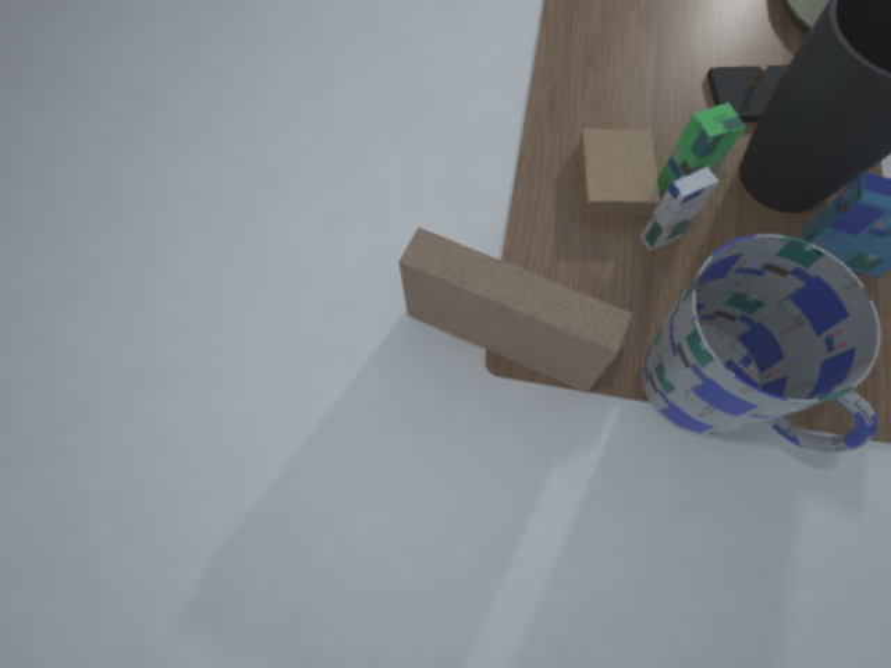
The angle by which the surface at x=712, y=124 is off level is 1°.
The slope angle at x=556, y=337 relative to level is 90°.
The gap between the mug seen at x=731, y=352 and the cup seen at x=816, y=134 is 9.9cm.
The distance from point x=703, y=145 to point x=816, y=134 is 6.8cm.
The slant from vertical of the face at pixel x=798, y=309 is 4°.
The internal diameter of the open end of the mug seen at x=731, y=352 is 9.4cm.
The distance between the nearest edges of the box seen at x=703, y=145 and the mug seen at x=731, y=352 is 9.5cm.
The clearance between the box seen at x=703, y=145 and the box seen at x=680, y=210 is 1.6cm.
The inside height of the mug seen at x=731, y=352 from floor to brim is 11.1cm.
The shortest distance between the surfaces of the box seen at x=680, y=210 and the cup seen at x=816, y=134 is 6.2cm.
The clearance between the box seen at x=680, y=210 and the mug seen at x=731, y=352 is 5.7cm.
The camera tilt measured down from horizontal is 69°.
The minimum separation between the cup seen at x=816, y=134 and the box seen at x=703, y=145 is 2.8cm.
